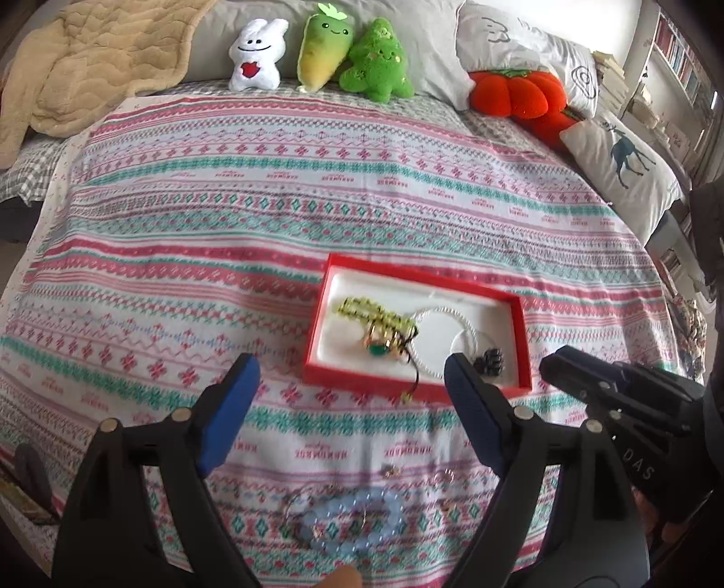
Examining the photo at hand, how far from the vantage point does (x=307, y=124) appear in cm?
35.5

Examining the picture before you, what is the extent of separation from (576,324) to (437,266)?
22.5 centimetres

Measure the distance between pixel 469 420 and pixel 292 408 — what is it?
15.3 cm

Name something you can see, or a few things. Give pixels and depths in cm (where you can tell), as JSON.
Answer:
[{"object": "green-stone ring", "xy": [377, 348]}, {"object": "yellow-green bead bracelet", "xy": [362, 309]}, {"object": "white pearl bracelet", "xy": [471, 331]}, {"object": "deer pillow", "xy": [624, 158]}, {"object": "red box", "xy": [326, 280], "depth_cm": 21.5}, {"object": "pale blue bead bracelet", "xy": [357, 525]}]

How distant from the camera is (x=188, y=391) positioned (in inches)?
6.78

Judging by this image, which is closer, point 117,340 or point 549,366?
point 549,366

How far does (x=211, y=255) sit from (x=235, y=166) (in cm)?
15.0

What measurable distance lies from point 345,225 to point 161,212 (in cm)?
21.3

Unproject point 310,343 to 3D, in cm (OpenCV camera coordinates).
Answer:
(-2.6, 3.7, 17.5)

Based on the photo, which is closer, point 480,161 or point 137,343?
point 137,343

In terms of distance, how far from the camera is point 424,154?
1.213 ft

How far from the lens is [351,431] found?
194 mm

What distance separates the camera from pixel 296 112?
358 millimetres

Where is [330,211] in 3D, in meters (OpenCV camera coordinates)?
(-0.021, -0.078, 0.288)

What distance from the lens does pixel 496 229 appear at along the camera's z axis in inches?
13.74

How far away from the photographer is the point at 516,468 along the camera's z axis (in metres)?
0.049

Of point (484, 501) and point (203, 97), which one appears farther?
point (203, 97)

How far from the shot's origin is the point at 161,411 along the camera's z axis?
159 mm
